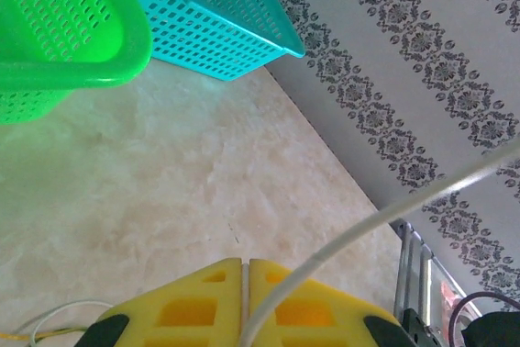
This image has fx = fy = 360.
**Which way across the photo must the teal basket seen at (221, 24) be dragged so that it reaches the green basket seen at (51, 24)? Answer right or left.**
left

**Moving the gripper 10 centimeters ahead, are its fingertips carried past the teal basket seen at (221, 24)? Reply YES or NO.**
NO

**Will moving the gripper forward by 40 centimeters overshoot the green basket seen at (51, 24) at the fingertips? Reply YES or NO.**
YES

